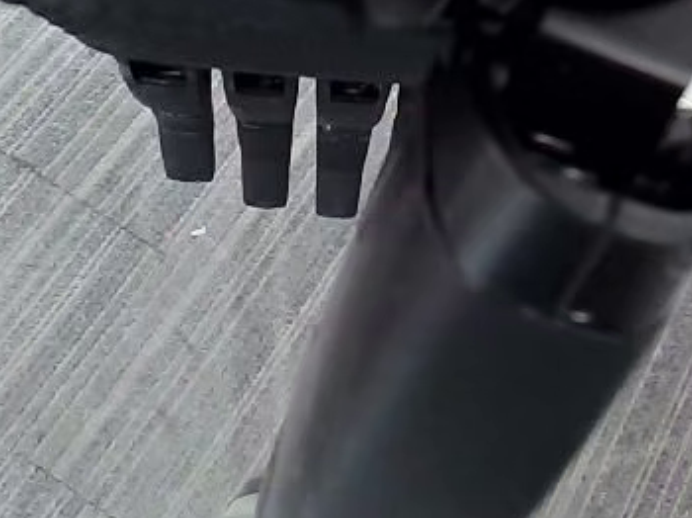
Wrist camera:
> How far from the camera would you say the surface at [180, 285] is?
0.676 m
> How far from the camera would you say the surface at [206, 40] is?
0.068 m
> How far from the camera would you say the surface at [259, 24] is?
0.062 m
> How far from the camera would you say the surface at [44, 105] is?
0.708 m
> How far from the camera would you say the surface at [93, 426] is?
0.646 m
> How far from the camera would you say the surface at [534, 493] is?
0.078 m
